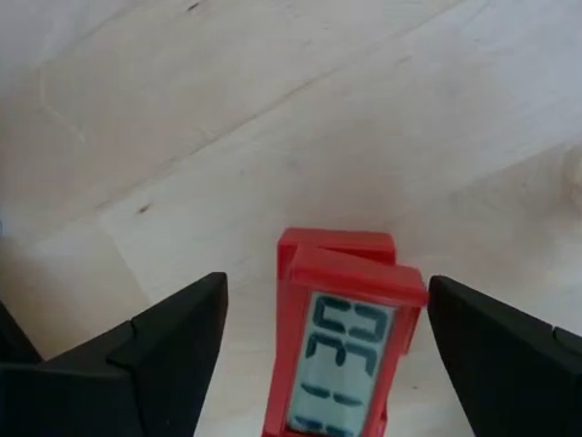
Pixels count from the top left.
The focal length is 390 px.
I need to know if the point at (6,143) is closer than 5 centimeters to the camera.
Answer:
no
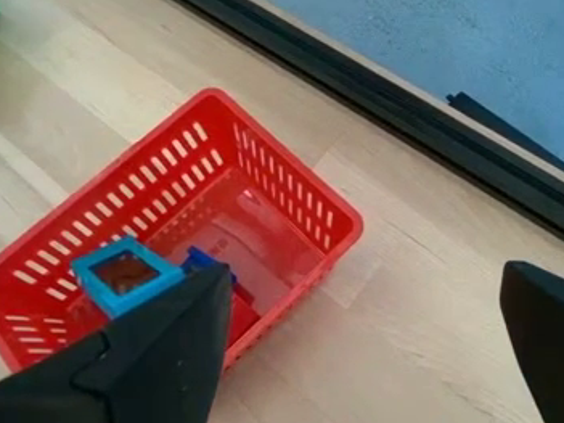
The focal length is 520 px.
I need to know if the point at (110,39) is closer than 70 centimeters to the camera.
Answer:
yes
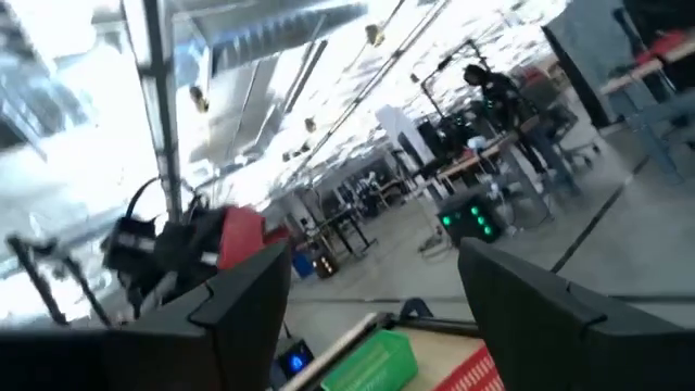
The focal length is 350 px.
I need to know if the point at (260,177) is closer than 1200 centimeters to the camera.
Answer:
yes
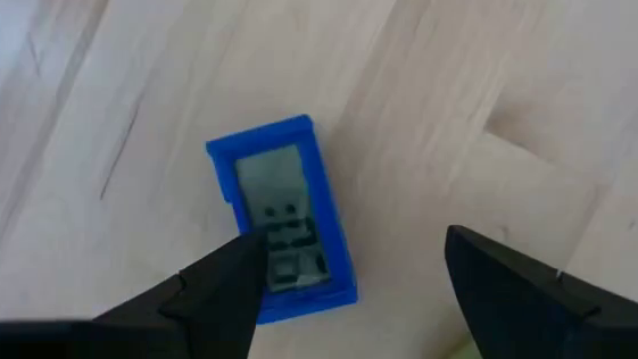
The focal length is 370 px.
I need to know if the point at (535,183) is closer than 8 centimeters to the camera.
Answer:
no
